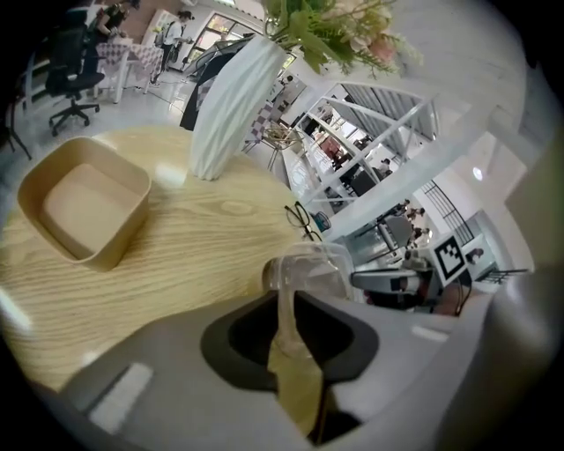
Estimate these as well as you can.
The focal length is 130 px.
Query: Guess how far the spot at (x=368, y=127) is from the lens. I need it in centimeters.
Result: 138 cm
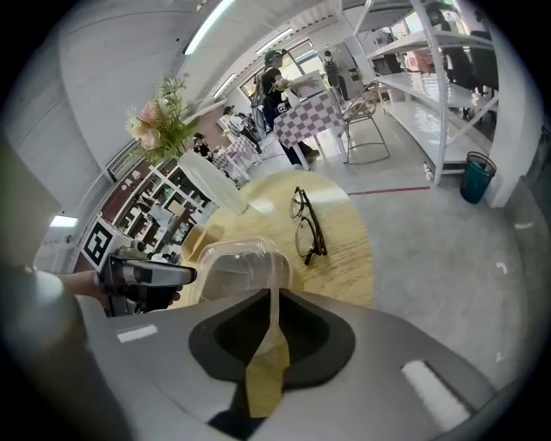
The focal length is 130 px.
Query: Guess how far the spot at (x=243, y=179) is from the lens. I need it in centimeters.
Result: 292 cm
